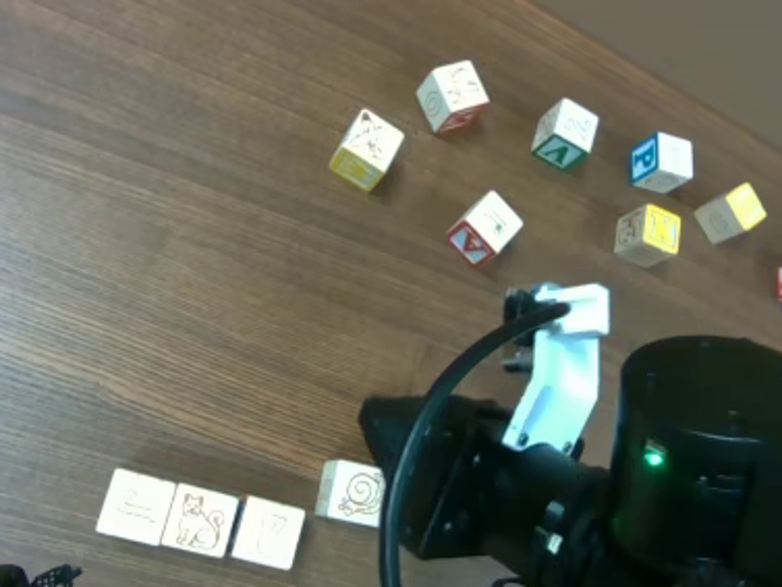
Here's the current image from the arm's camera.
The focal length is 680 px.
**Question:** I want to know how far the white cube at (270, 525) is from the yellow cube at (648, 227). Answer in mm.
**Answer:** Close to 316 mm.

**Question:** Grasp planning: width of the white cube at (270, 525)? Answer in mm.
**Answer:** Around 30 mm across.

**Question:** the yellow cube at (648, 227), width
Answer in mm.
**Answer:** Best guess: 42 mm.

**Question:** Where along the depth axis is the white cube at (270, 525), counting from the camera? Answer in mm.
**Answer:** 331 mm from the camera.

